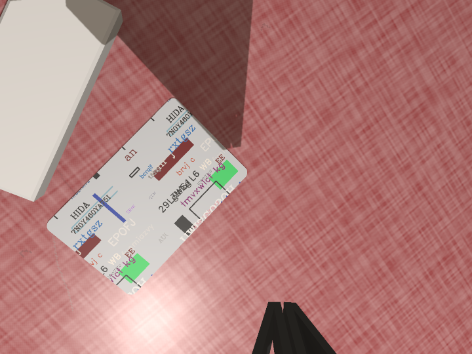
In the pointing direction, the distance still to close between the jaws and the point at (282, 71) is 98 millimeters.
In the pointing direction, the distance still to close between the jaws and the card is 76 millimeters.
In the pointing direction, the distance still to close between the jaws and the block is 52 millimeters.
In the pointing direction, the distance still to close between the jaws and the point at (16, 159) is 46 millimeters.
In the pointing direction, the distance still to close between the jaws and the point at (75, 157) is 71 millimeters.
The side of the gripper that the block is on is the left.
